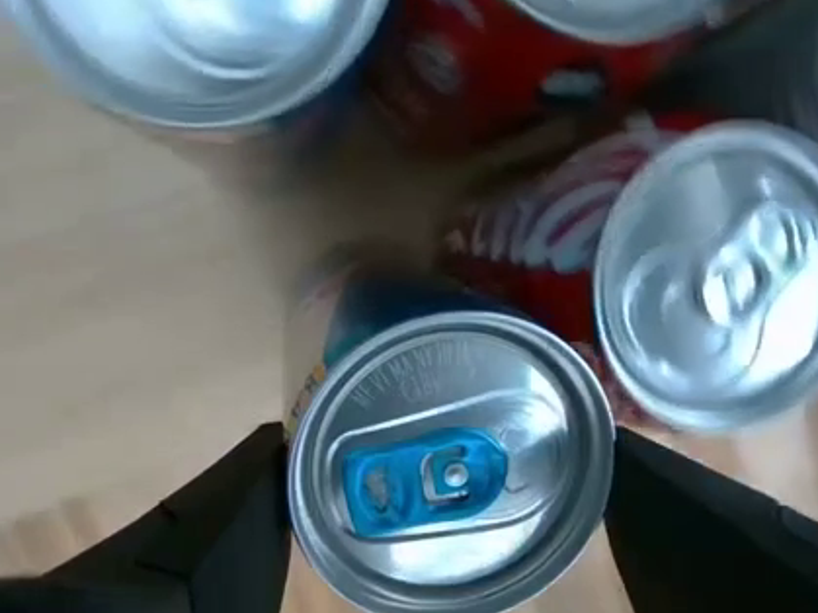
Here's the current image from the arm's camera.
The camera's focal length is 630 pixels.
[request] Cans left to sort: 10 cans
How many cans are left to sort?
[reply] There are 10 cans left to sort.
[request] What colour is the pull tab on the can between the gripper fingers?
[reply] Blue
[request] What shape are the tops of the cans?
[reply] Round
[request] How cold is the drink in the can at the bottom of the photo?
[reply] Can't tell from the photo
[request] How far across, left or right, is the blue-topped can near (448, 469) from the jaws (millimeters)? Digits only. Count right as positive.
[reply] -4
